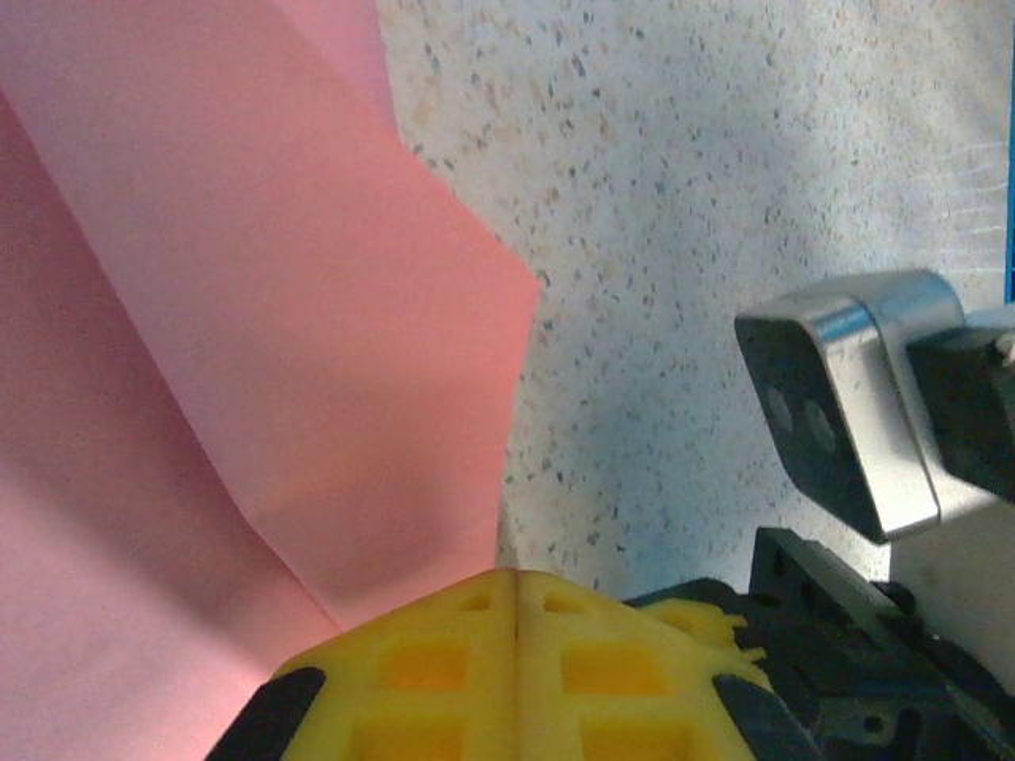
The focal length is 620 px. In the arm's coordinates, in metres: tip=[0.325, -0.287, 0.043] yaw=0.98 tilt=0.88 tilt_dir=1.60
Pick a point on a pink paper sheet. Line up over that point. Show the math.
Pink paper sheet: pixel (360, 355)
Spot straight below the gripper: (408, 564)
Offset right in the picture ≈ -0.012 m
Offset up in the picture ≈ 0.038 m
Picture right, in the arm's axes = (cos(yaw), sin(yaw)) = (cos(0.98), sin(0.98)) = (0.557, 0.830)
Picture up, in the arm's axes = (-sin(yaw), cos(yaw)) = (-0.830, 0.557)
Move = offset right × picture right + offset up × picture up = -0.012 × (0.557, 0.830) + 0.038 × (-0.830, 0.557) = (-0.038, 0.011) m
New position = tip + move = (0.325, -0.287) + (-0.038, 0.011) = (0.287, -0.276) m
Distance to move = √((-0.038)² + 0.011²) = 0.040 m
Lined up already (within 0.02 m)? 0.040 ≥ 0.02, so no
